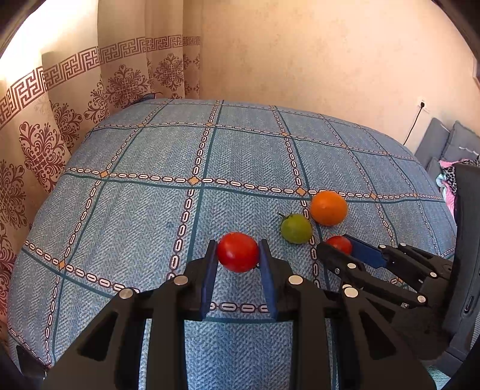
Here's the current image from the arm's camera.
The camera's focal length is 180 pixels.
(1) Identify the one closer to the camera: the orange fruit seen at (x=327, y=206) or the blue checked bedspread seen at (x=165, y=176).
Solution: The orange fruit.
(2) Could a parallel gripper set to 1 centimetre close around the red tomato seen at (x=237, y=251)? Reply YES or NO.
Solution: NO.
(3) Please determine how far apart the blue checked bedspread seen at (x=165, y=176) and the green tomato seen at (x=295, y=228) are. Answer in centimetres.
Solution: 15.4 centimetres.
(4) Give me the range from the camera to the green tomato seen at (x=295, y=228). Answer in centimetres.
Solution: 15.8 centimetres.
